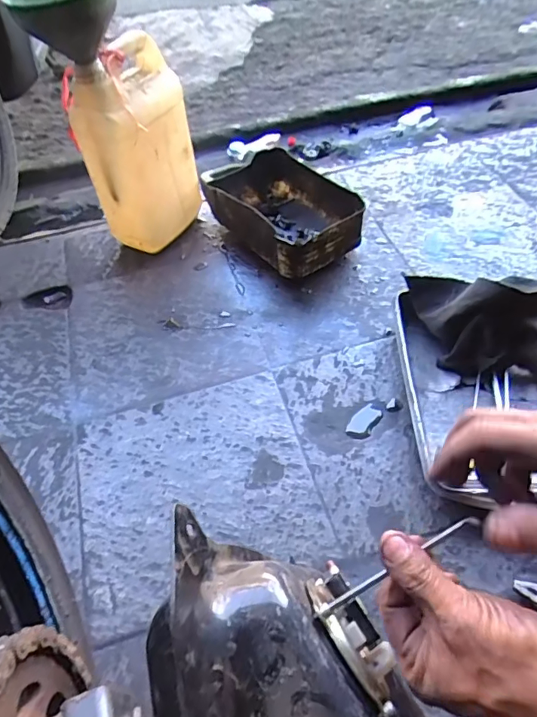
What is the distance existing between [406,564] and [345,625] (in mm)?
60

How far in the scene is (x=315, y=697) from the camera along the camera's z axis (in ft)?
0.847

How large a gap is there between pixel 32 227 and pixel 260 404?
0.745 meters

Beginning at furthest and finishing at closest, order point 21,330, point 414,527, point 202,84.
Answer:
point 202,84 > point 21,330 > point 414,527

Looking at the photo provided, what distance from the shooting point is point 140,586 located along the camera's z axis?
21.87 inches

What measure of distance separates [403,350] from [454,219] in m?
0.396

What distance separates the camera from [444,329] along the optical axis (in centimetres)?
68.0

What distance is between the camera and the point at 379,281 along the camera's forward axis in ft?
2.715

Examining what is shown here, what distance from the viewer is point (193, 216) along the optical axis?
36.39 inches

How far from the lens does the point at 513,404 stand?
670 mm

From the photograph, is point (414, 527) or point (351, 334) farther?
point (351, 334)

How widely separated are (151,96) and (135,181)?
13.1 cm

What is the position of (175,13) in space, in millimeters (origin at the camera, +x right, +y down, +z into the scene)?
(-364, -1347, 1890)

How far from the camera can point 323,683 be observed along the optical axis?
0.262m

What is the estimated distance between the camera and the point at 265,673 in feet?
0.870

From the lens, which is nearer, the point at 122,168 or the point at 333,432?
the point at 333,432

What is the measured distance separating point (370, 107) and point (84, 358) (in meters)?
1.081

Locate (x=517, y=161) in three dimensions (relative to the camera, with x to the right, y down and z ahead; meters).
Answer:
(0.525, -0.415, 1.020)

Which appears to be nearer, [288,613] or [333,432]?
[288,613]

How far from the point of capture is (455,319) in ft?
2.184

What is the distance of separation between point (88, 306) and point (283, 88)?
93.9 centimetres

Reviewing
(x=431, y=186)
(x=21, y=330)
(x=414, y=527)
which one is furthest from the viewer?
(x=431, y=186)

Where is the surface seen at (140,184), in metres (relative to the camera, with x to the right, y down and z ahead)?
(-0.216, -0.294, 0.817)
